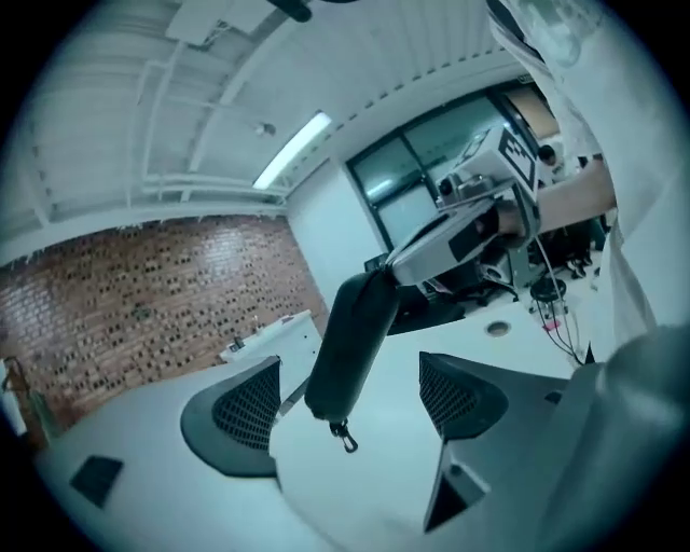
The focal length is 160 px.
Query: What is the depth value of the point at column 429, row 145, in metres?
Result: The depth is 1.836 m.
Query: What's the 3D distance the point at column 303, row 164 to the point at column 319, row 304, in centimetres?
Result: roughly 237.8 cm
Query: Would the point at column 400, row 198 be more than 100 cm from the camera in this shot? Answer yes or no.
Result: Yes
